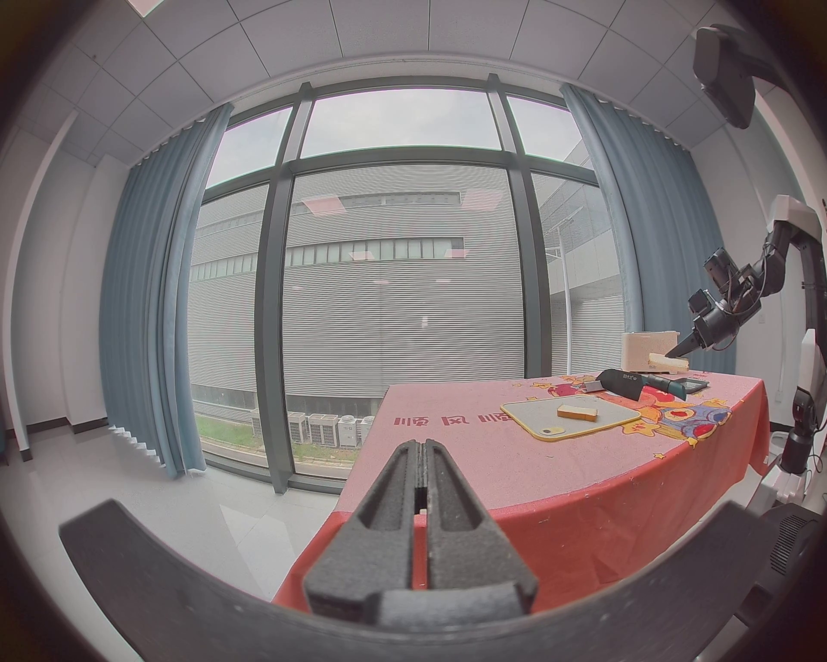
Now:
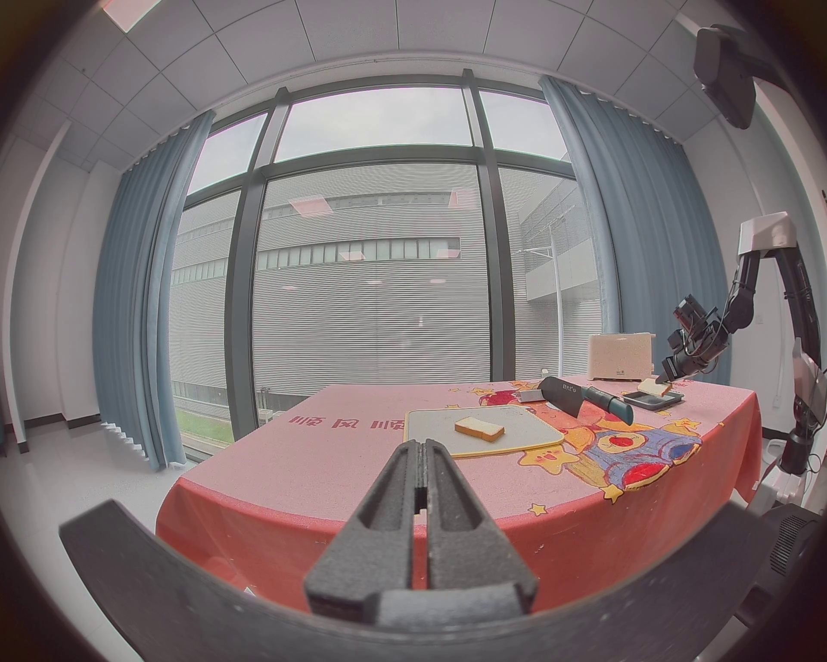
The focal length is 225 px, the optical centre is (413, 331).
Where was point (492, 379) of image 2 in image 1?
[530, 376]
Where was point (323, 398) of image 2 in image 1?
[399, 398]
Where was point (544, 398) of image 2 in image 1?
[604, 388]
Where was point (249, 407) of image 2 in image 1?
[280, 410]
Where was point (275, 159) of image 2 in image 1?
[301, 155]
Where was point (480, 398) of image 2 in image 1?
[548, 391]
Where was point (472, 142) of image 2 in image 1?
[499, 146]
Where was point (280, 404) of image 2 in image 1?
[312, 406]
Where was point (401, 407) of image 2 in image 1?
[486, 401]
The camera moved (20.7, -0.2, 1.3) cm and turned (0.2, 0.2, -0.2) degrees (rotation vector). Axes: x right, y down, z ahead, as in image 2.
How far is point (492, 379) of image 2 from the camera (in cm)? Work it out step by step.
Match in image 1: (530, 376)
Lens distortion: too large to triangulate
Depth ≈ 114.1 cm
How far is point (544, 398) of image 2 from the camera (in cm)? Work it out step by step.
Match in image 1: (604, 388)
Lens distortion: too large to triangulate
Depth ≈ 48.6 cm
